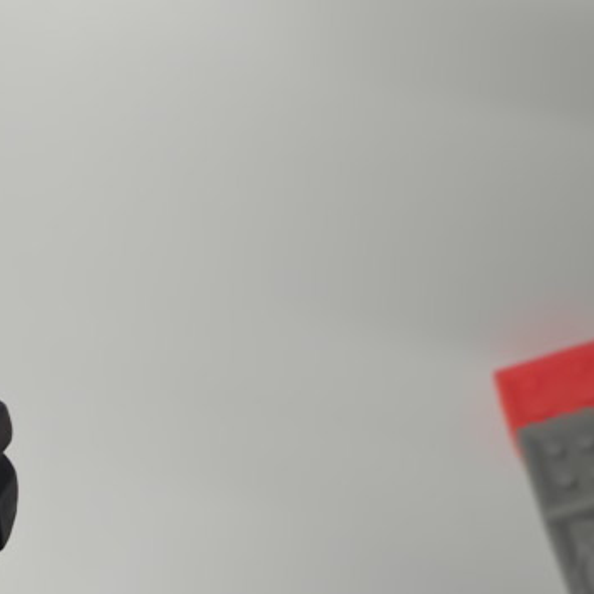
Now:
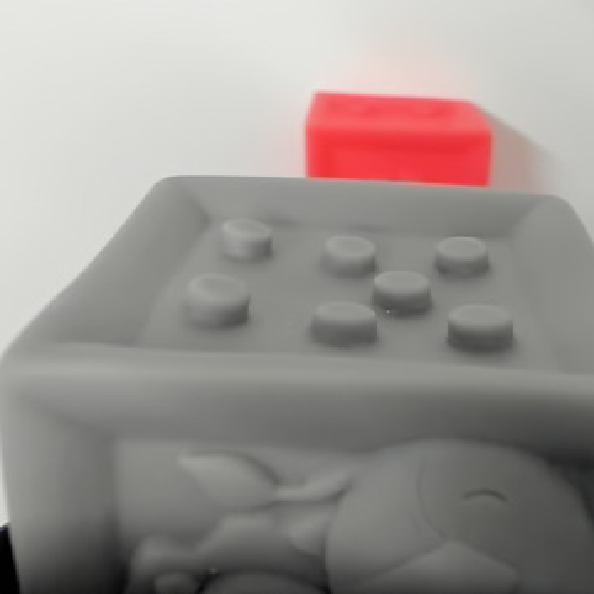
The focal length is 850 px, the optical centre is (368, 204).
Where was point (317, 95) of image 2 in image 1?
[496, 374]
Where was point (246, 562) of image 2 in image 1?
out of view
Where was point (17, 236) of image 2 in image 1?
[335, 529]
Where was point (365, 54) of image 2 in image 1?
[517, 337]
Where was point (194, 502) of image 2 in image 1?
out of view
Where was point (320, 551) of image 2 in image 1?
out of view
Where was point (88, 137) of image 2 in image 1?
[357, 455]
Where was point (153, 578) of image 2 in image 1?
out of view
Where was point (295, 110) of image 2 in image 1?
[484, 387]
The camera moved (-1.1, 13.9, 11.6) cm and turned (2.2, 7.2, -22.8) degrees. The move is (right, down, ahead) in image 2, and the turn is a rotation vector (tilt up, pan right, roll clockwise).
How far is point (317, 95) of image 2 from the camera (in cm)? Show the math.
Match in image 1: (496, 374)
Lens distortion: small
With the camera's turn undone = (496, 374) rotated by (-2.2, -7.2, 22.8) degrees = (309, 422)
Parallax in y = 422 - 95 = 327 px
Pixels from centre = 422 - 204 = 218 px
Depth = (focal length · move down - pixels from centre · move ahead) / parallax = (850 · 13.9 - 218 · 11.6) / 327 = (11815 - 2528.8) / 327 = 9286.2 / 327 = 28.4 cm
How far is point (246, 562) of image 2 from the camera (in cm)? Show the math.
Match in image 1: out of view, so can't triangulate
Depth by eye ≈ 7.2 cm
